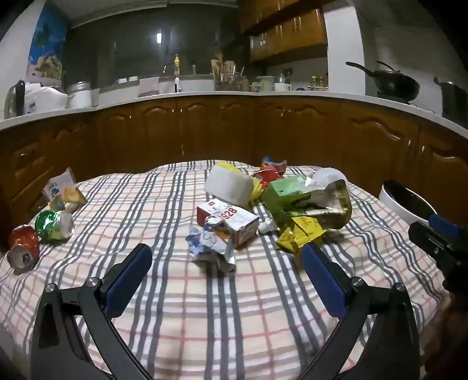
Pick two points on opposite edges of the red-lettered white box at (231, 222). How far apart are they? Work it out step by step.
Physical span ≈ 9.1 cm
Opposite edges: (202, 204), (253, 236)
Apparent span = √((253 − 202)² + (236 − 204)²) = 60 px
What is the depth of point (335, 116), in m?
0.768
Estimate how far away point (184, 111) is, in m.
1.328
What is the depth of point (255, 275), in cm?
19.5
